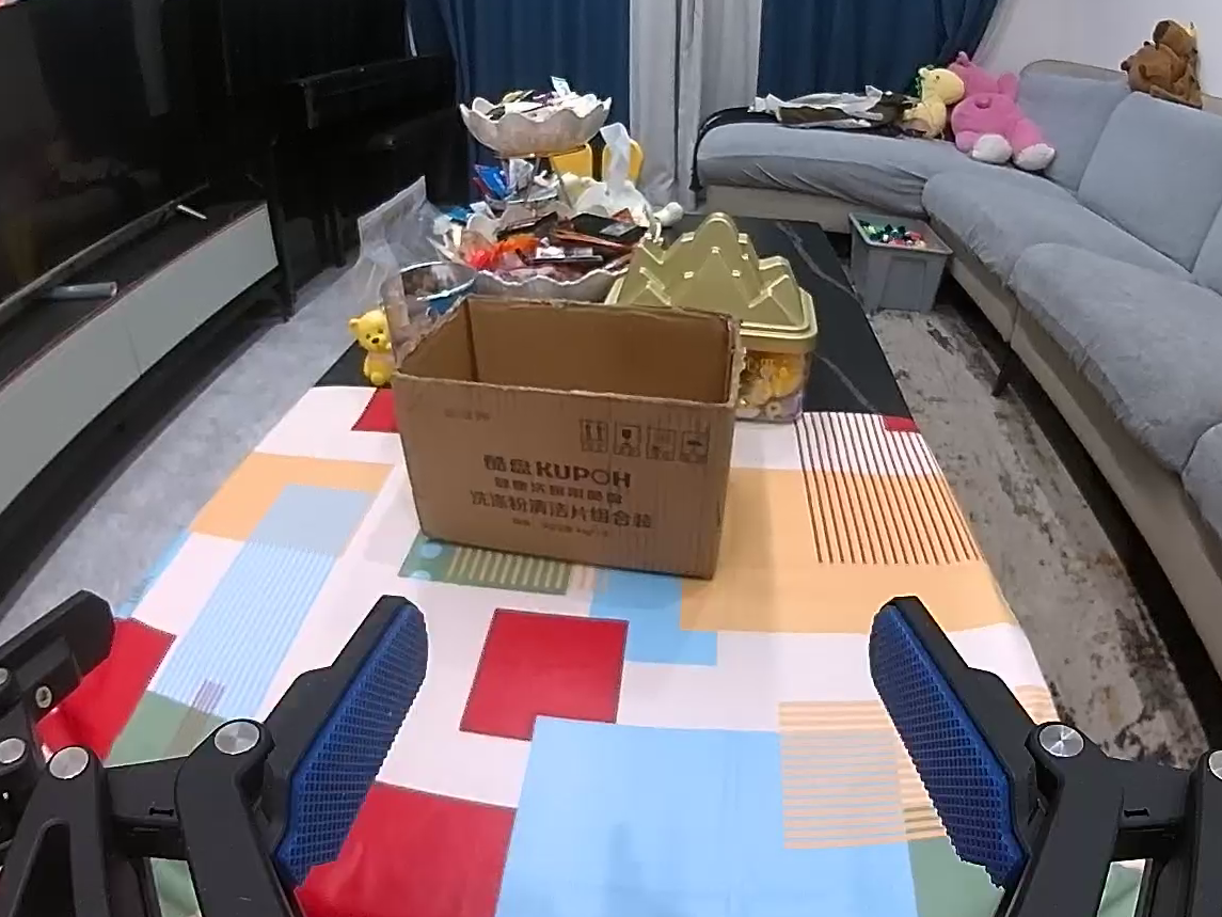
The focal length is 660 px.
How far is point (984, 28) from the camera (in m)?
2.26
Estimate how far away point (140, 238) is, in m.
1.40
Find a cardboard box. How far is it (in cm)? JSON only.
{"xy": [565, 431], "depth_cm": 41.6}
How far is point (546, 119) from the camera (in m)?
0.71
